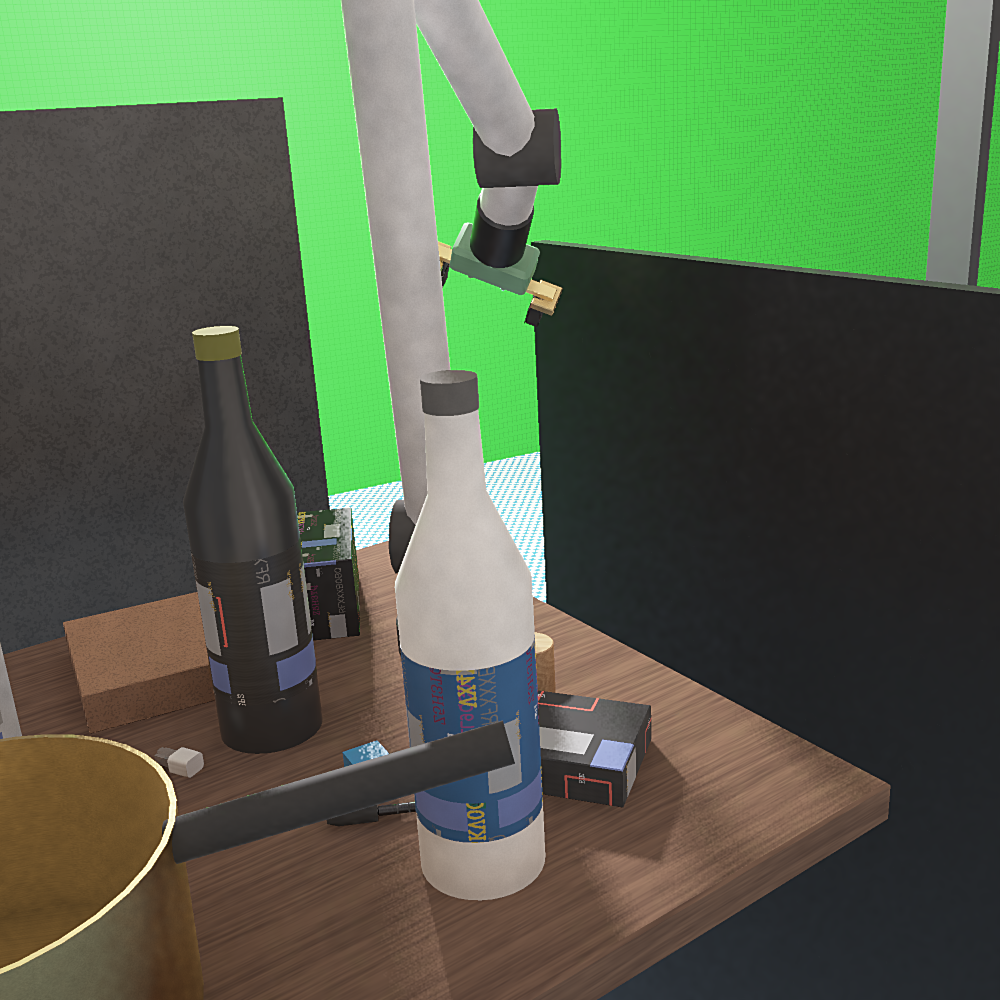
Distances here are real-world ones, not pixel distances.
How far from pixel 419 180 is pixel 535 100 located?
3.288 m

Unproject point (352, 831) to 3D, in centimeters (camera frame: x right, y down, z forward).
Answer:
(-9.4, 21.2, 70.5)

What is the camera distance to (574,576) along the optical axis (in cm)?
128.4

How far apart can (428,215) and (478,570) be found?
0.305m

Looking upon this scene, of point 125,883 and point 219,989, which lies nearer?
point 219,989

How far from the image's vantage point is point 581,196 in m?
4.009

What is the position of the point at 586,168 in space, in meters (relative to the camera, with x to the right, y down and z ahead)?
(0.313, -1.198, 3.986)

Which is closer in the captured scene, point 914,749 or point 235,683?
point 235,683

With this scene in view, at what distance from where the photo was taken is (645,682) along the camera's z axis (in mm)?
863

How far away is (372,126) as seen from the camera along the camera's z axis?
28.82 inches

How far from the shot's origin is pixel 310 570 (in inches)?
36.99

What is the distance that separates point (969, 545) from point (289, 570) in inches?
20.08

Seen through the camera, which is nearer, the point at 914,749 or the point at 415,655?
the point at 415,655

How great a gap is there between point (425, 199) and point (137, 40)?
286.7 cm

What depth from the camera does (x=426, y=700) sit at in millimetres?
602

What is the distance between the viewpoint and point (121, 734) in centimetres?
83.2

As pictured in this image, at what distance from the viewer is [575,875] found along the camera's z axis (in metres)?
0.654

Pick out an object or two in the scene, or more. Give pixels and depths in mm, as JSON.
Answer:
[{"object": "bottle", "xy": [248, 566], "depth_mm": 748}]
